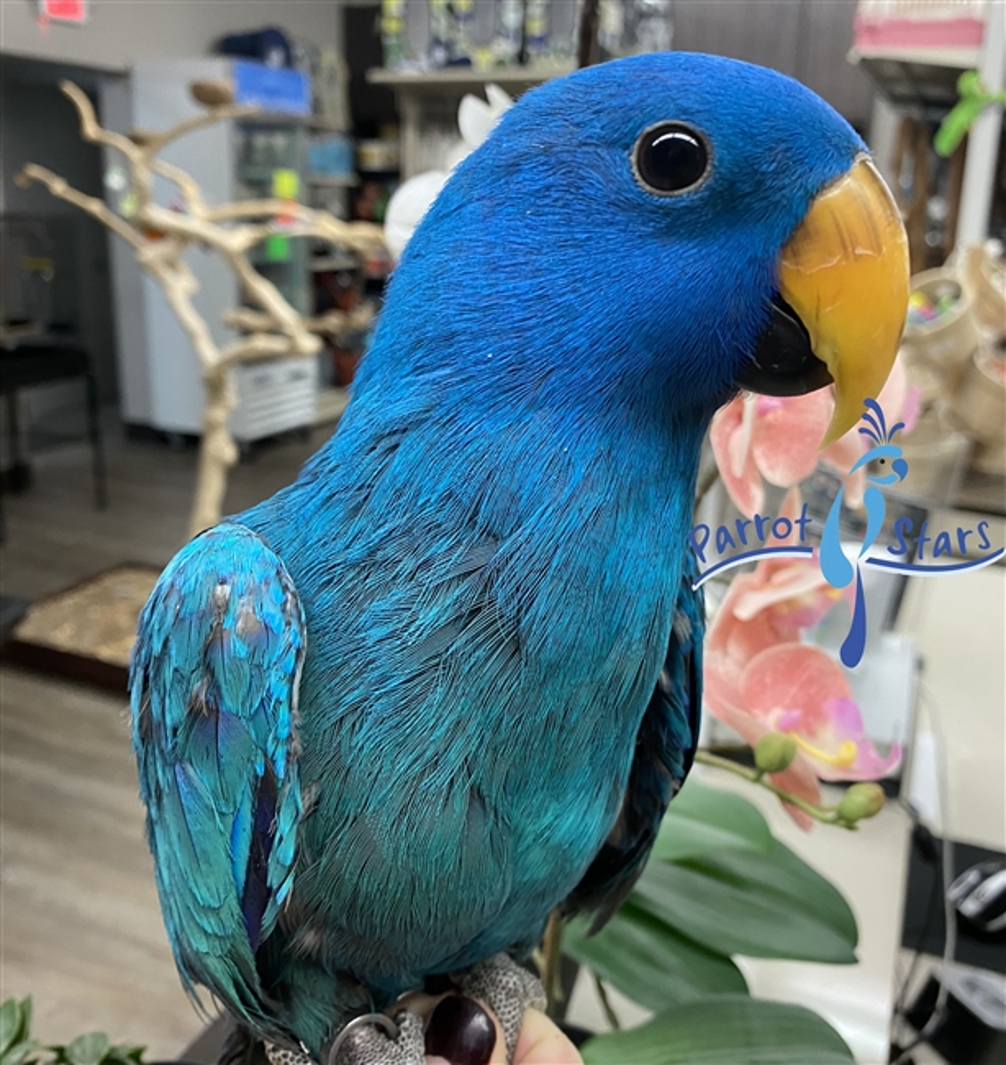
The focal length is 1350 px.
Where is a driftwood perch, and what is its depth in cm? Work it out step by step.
Position in the image: (233, 246)
Edge pixels: (69, 82), (220, 515)
Apparent size = √((220 - 69)² + (515 - 82)²) = 459 px
Physical size ≈ 90.0 cm
Depth = focal length × physical size / apparent size = 1350 × 90.0 / 459 = 264.7 cm
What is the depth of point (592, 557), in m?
0.768
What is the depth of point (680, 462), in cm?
79.4
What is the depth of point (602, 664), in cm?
78.1
